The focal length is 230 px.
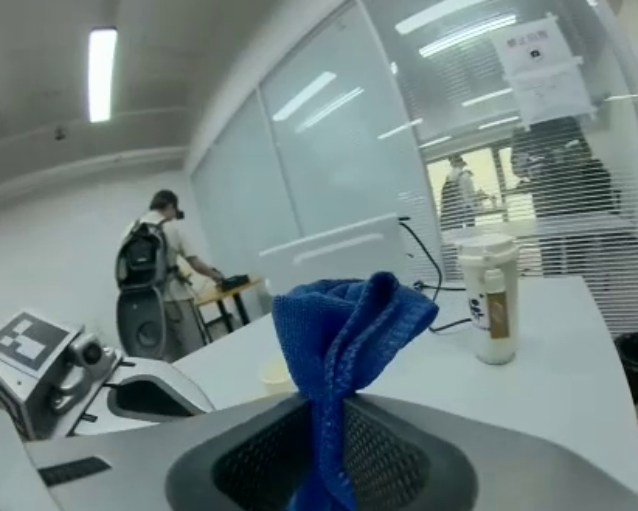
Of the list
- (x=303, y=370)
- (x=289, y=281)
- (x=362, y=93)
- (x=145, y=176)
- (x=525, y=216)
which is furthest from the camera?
(x=145, y=176)

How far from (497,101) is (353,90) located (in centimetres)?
76.4

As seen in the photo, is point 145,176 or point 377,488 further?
point 145,176

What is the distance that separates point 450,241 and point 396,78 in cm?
88.3

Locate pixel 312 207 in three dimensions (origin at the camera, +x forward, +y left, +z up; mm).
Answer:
(1657, 44, 342)

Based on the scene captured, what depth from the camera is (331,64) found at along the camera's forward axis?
1.240 m

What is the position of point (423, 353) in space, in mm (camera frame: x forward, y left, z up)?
(387, -192, -179)

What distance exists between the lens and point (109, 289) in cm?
232.7

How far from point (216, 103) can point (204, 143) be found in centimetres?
54.8

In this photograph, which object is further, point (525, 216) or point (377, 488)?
point (525, 216)

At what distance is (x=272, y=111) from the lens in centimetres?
167.6

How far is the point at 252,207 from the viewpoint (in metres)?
2.184

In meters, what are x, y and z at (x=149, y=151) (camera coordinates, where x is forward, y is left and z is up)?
(2.551, 2.152, 1.357)

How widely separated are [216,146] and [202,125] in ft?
1.357

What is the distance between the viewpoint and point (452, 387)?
0.919 feet

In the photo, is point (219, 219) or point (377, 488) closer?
point (377, 488)

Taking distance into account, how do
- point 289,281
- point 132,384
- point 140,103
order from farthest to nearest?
point 140,103, point 289,281, point 132,384

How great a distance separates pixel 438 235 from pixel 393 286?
1.176 m

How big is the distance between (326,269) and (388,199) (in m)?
0.930

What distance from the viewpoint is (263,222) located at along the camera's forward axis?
213.1 centimetres

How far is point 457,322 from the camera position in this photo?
415mm

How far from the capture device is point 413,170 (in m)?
1.116

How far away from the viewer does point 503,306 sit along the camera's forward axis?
25.6 cm
